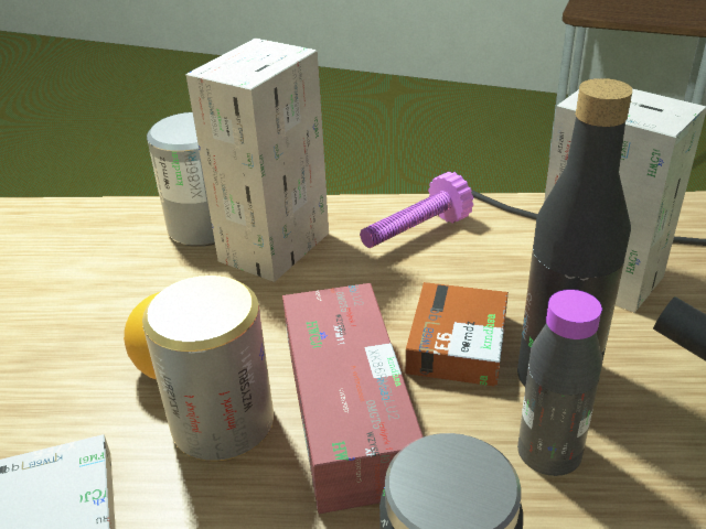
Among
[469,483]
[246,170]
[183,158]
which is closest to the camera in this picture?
[469,483]

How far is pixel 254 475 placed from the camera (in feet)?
1.69

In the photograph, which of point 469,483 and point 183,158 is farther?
point 183,158

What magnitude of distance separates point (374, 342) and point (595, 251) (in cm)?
16.5

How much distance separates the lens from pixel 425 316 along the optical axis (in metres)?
0.60

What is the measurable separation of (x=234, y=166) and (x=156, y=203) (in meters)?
0.20

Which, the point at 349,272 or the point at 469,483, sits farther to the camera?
the point at 349,272

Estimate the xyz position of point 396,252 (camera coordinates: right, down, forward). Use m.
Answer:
(0.041, -0.011, 0.718)

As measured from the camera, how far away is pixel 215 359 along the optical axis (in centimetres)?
46.8

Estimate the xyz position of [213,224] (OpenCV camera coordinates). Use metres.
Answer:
(-0.126, -0.036, 0.690)

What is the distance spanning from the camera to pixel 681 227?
2.412 ft

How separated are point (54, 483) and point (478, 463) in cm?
28.7

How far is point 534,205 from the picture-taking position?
2.548 feet

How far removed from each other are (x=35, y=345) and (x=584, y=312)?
440mm

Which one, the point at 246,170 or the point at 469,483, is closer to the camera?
the point at 469,483

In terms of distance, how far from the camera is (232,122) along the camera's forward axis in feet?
1.99

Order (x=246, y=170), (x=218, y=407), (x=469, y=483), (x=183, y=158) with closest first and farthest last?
(x=469, y=483) < (x=218, y=407) < (x=246, y=170) < (x=183, y=158)

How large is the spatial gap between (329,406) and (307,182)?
252 mm

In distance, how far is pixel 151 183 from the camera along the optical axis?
7.913ft

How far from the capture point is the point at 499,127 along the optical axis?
8.672 feet

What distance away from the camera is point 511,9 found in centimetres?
274.3

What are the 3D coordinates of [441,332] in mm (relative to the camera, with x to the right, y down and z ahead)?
(68, 52, 585)

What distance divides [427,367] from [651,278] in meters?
0.21
